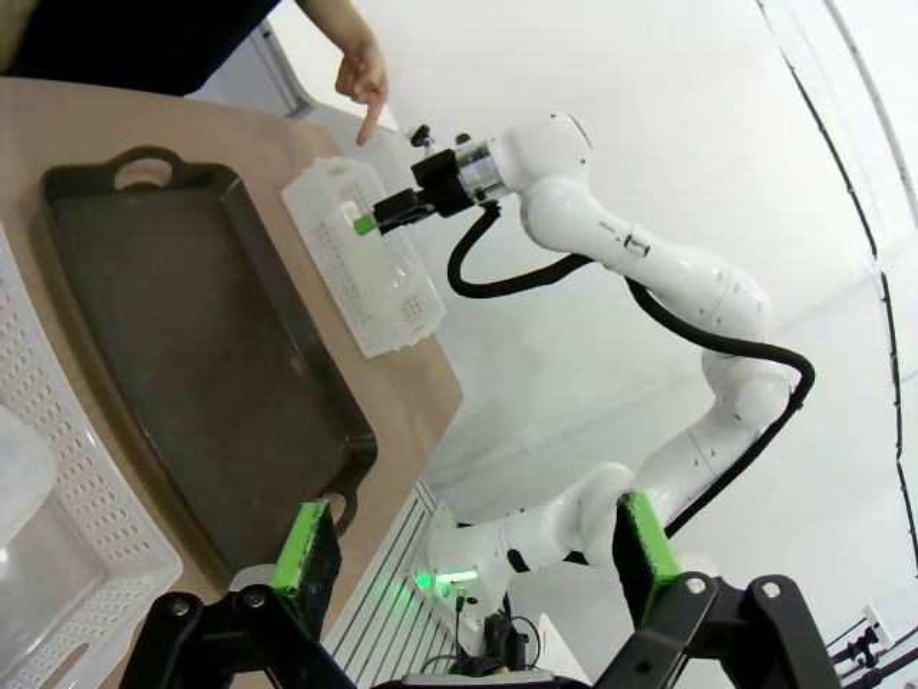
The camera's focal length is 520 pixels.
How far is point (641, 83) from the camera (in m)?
1.226
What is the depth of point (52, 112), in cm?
33.8
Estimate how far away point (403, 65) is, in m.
1.310
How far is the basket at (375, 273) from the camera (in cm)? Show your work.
Actual size: about 28.3 cm
Opposite edges: (316, 161), (409, 344)
Apparent size = sqrt((409 - 316)^2 + (344 - 161)^2) = 205 px
Depth = focal length * actual size / apparent size = 520 * 28.3 / 205 = 71.8 cm
